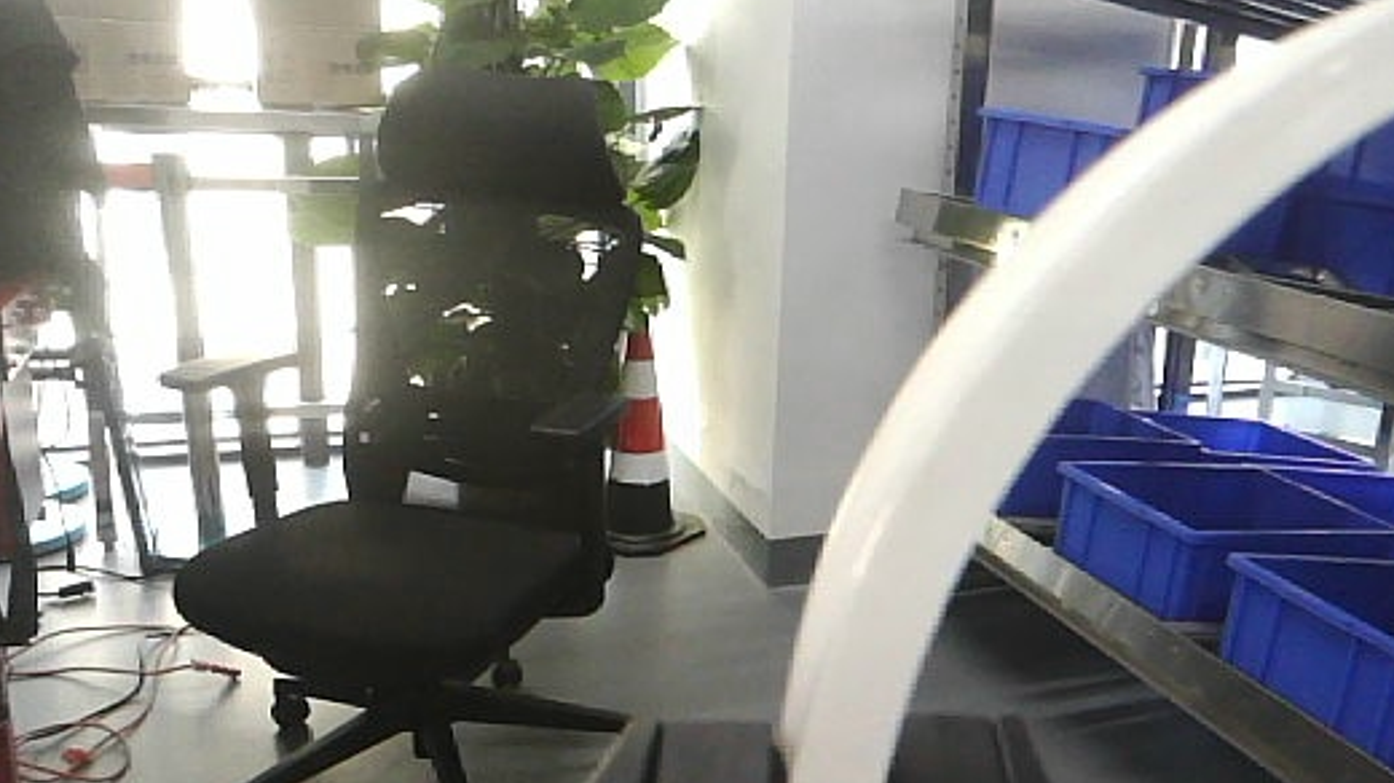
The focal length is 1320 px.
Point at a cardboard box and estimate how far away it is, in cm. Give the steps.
Pixel: (309, 65)
Edges: (320, 28), (320, 105)
Size in pixels = 105 - 28 = 77 px
Real size ~ 15.7 cm
Distance = focal length * real size / size in pixels = 1320 * 15.7 / 77 = 269.1 cm
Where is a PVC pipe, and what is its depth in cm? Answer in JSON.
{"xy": [1255, 127], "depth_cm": 8.0}
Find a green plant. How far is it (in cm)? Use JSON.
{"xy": [518, 12], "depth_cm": 281.4}
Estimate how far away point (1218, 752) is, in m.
2.29
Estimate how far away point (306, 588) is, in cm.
182.7
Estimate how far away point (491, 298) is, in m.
2.22
